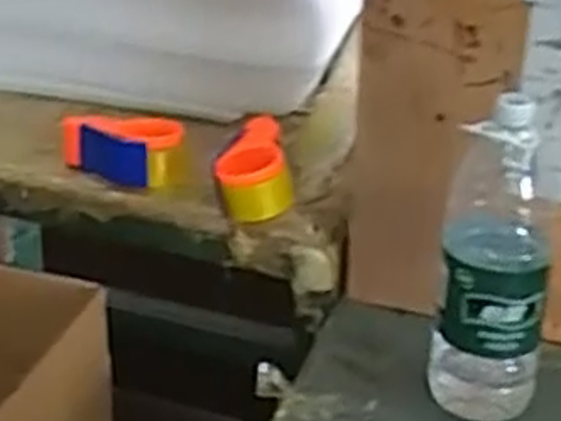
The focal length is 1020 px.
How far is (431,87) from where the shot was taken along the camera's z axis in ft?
3.37

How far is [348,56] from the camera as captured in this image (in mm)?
1397

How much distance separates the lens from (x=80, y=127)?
1248mm

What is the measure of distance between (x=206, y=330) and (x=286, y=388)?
28.9 cm

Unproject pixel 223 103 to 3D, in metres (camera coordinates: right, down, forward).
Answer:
(-0.075, -0.141, 1.344)

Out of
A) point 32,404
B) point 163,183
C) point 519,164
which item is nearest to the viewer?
point 519,164

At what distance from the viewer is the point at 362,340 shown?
1.13 meters

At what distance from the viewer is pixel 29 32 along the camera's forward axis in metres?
1.36

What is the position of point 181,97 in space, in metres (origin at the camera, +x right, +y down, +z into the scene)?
(-0.132, -0.151, 1.355)

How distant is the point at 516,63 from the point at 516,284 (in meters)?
0.22

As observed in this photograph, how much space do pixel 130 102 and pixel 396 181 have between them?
0.43 meters

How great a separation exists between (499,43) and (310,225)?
30.6 cm

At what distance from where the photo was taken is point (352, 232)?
1198 millimetres

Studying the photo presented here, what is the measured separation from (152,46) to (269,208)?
322 mm

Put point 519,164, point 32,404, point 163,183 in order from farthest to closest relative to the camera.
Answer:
point 163,183, point 32,404, point 519,164

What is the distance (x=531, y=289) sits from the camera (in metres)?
0.93

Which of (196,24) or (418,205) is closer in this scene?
(418,205)

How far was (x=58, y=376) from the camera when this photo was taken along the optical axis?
3.595ft

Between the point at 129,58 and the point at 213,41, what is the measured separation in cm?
11.9

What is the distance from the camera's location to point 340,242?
1.16 meters

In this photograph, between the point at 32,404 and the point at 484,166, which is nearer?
the point at 484,166

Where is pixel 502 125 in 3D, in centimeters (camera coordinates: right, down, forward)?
(19.0, -7.2, 87.4)
